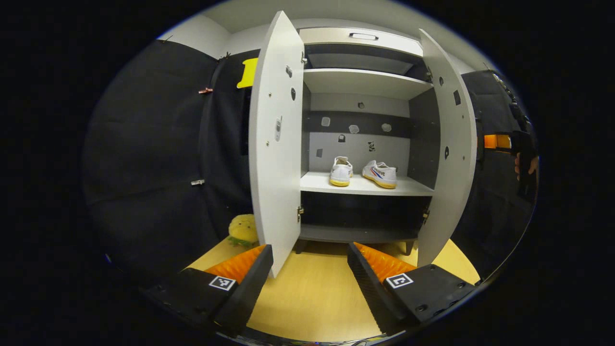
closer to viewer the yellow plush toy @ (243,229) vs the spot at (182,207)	the yellow plush toy @ (243,229)
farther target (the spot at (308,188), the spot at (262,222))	the spot at (308,188)
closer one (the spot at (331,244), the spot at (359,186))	the spot at (359,186)
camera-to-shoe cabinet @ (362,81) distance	0.469 m
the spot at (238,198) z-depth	0.900 m
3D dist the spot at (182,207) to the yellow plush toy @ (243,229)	0.497 m
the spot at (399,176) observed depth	0.642 m
